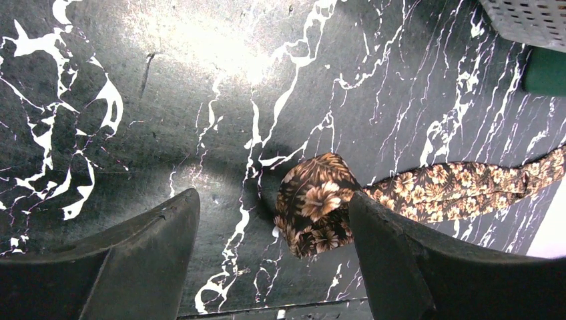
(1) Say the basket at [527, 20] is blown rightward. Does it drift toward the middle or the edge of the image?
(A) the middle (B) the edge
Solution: B
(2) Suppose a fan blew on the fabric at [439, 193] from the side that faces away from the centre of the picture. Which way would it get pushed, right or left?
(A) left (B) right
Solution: A
